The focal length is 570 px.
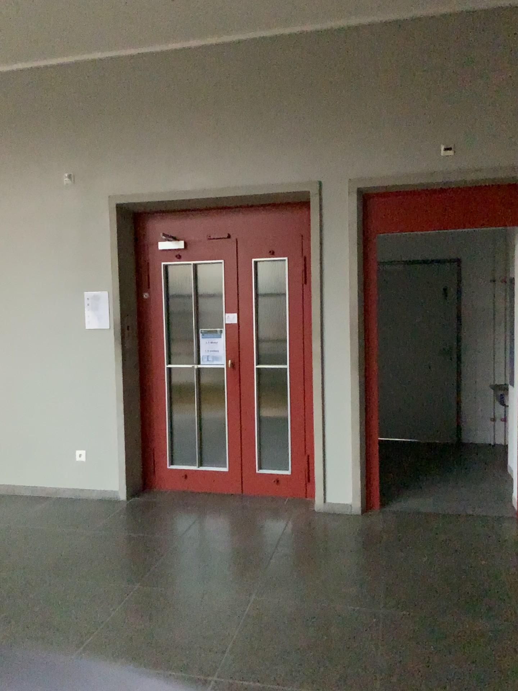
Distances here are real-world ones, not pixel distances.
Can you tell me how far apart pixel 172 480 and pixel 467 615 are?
270cm

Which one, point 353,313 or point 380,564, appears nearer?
point 380,564

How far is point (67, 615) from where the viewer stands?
9.44 feet

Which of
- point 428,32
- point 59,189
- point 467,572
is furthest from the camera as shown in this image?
point 59,189

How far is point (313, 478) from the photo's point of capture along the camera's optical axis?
14.9 ft

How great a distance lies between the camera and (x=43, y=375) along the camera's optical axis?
483 cm

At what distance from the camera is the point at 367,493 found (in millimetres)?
4285

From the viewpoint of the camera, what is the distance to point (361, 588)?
10.2 feet

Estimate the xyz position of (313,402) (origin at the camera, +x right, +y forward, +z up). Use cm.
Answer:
(44, 455, -51)

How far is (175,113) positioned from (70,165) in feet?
3.19

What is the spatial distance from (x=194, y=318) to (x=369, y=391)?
1.56 metres

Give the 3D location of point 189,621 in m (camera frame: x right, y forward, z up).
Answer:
(-0.34, 2.82, -1.40)

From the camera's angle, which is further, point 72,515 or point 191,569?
point 72,515

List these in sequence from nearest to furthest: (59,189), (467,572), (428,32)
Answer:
(467,572)
(428,32)
(59,189)

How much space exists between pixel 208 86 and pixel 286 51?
2.10ft

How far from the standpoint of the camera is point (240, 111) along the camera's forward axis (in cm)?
433

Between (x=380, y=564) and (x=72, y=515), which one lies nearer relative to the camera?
(x=380, y=564)

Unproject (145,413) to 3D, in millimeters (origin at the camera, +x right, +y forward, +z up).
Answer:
(-964, 4914, -645)

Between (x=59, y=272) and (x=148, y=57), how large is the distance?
186 centimetres

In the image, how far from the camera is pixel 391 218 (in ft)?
13.7

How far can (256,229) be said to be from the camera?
461 cm

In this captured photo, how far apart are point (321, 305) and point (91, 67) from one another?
2.63m

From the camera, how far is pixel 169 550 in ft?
11.9
